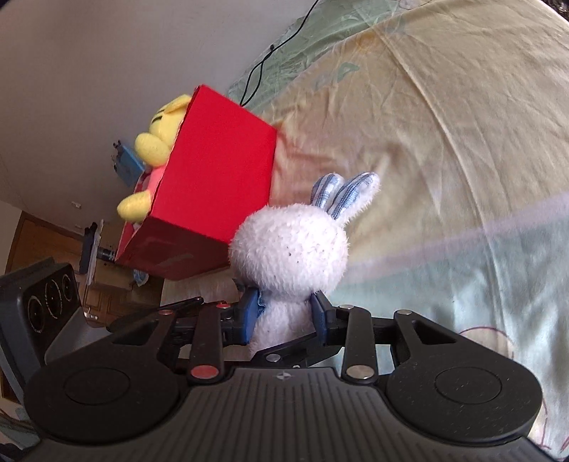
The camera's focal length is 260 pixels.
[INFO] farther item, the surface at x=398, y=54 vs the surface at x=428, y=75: the surface at x=398, y=54
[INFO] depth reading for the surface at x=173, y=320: 3.2 inches
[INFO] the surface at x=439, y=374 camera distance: 2.0 inches
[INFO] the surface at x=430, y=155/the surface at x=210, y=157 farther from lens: the surface at x=210, y=157
